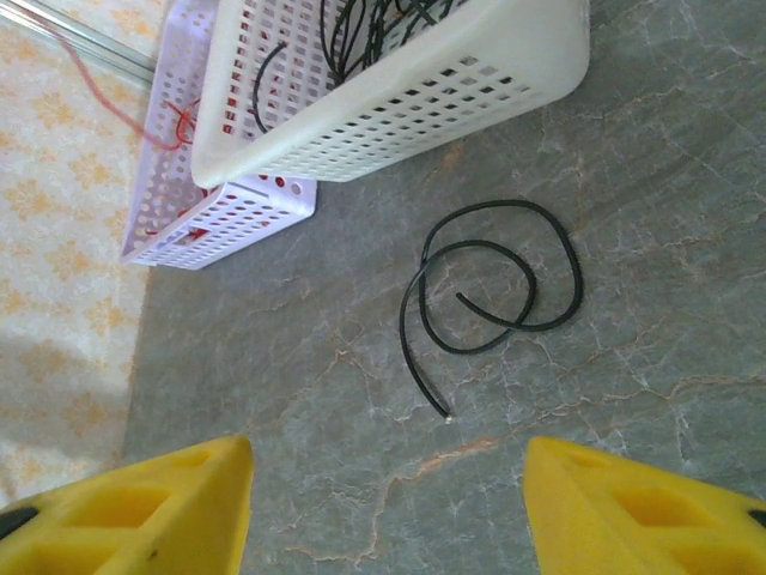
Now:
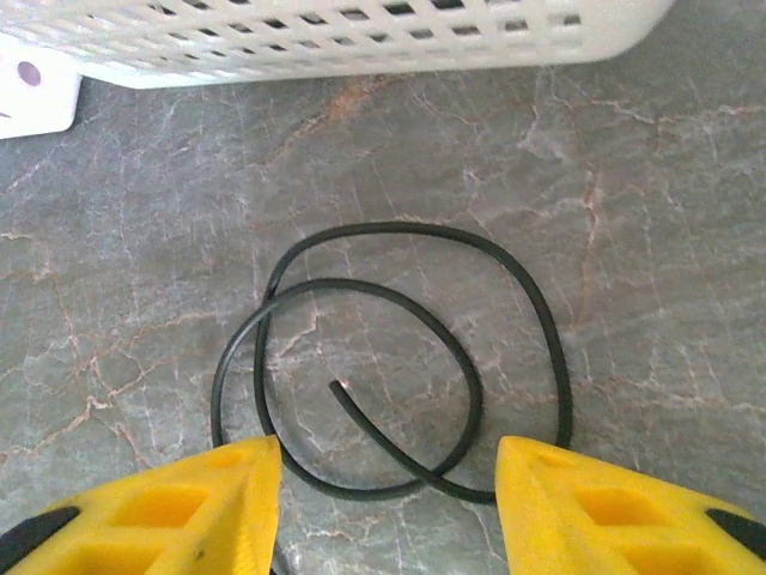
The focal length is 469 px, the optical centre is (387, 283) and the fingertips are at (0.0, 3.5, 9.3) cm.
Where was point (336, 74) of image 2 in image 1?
[443, 143]
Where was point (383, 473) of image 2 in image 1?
[491, 338]
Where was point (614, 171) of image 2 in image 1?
[586, 148]
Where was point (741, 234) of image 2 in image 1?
[653, 158]
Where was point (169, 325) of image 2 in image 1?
[374, 298]
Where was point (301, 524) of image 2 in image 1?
[453, 380]
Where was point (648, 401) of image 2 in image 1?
[619, 257]
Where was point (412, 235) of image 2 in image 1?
[490, 209]
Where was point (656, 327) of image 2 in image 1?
[618, 219]
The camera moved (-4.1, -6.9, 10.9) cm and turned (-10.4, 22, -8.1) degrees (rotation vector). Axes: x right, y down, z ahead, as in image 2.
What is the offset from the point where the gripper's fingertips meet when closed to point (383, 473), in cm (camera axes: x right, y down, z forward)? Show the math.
In image 1: (491, 338)
Lens distortion: small
Without the rotation = (491, 338) rotated by (10.4, -22, 8.1) degrees = (306, 253)
Disparity in y = 253 - 473 = -220 px
Pixels from centre = 253 - 283 = -30 px
Depth = (focal length · move down - pixels from centre · move ahead) / disparity = (469 · (-6.9) - (-30) · 10.9) / (-220) = (-3236.1 - (-327)) / (-220) = -2909.1 / (-220) = 13.2 cm
Right of the camera = (x - centre x) · depth / focal length = (383 - 387) · 13.2 / 469 = -0.1 cm
Down from the camera = (y - centre y) · depth / focal length = (473 - 283) · 13.2 / 469 = 5.3 cm
Offset = (right, down, depth) - fingertips = (-0.1, 5.3, 13.2) - (0.0, 3.5, 9.3) = (-0.1, 1.8, 3.9) cm
Is that point where the fingertips would close? no
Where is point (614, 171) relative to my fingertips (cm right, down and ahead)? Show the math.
In image 1: (586, 148)
Lens distortion: small
Without the rotation = (586, 148) rotated by (10.4, -22, 8.1) degrees = (423, 83)
Disparity in x = 423 - 614 = -191 px
Pixels from centre = 423 - 387 = 36 px
Depth = (focal length · move right - pixels from centre · move ahead) / disparity = (469 · (-4.1) - 36 · 10.9) / (-191) = (-1922.9 - 392.4) / (-191) = -2315.3 / (-191) = 12.1 cm
Right of the camera = (x - centre x) · depth / focal length = (614 - 387) · 12.1 / 469 = 5.9 cm
Down from the camera = (y - centre y) · depth / focal length = (171 - 283) · 12.1 / 469 = -2.9 cm
Offset = (right, down, depth) - fingertips = (5.9, -2.9, 12.1) - (0.0, 3.5, 9.3) = (5.9, -6.4, 2.8) cm
Is that point where the fingertips would close? no
